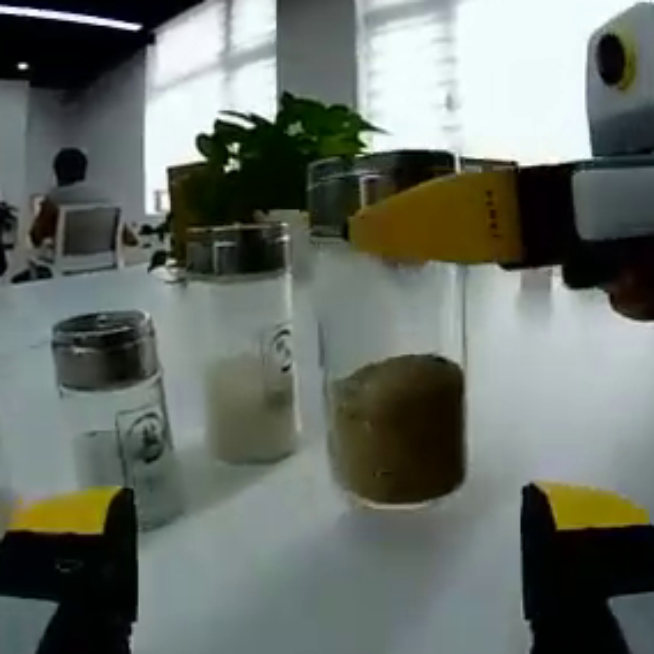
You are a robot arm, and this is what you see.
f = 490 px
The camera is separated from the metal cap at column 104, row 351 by 166 mm.
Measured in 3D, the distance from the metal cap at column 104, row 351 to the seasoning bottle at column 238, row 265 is 80 mm.
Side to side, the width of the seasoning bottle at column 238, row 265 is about 44 mm.
